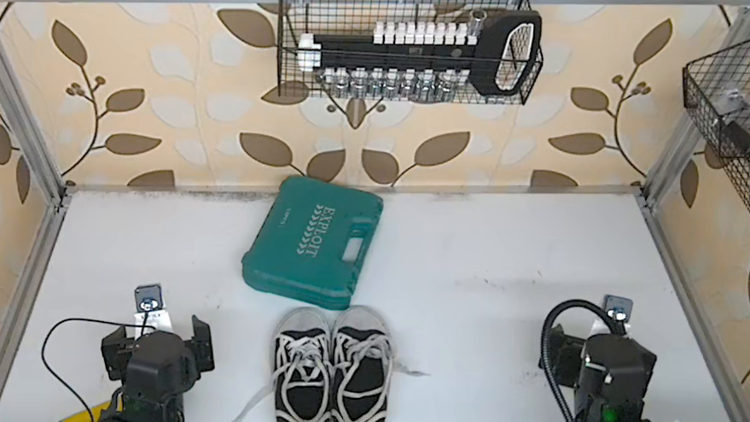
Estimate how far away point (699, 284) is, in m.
1.144
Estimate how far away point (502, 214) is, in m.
1.195
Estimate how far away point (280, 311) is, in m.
1.057
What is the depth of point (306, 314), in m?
1.015
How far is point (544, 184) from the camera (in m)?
1.252
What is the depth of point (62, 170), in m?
1.250
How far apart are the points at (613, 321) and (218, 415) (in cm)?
56.2
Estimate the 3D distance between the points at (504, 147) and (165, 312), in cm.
73.0
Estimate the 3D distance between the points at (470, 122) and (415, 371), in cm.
47.1
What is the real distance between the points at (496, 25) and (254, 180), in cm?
55.4
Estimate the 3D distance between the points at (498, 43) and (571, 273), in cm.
45.8
